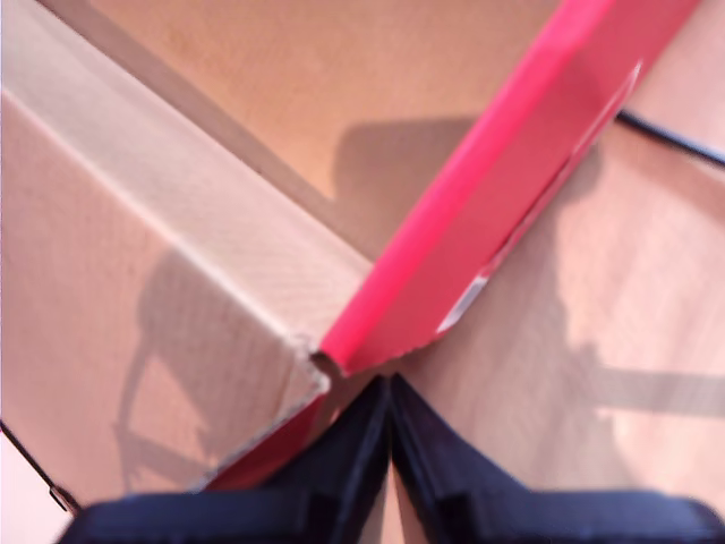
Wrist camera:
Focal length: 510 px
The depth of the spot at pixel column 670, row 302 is 17 cm.
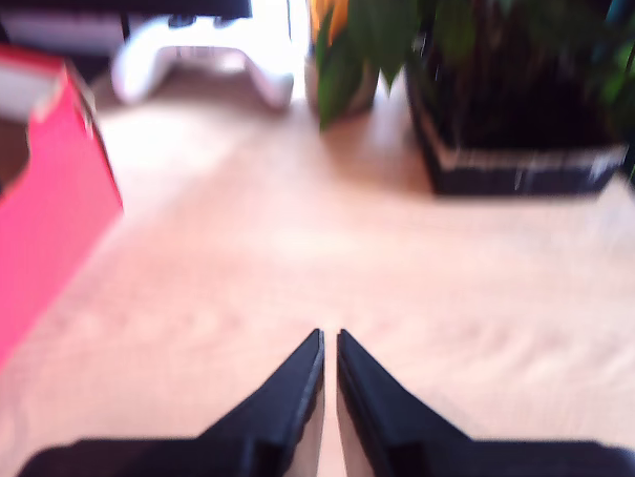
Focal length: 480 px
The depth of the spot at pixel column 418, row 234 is 31 cm.
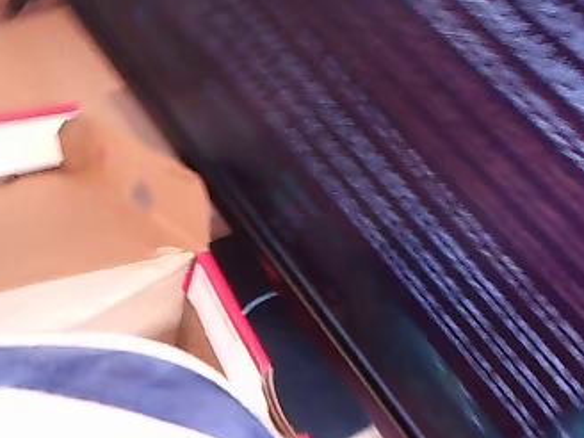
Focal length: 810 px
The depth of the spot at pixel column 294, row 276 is 46 cm.
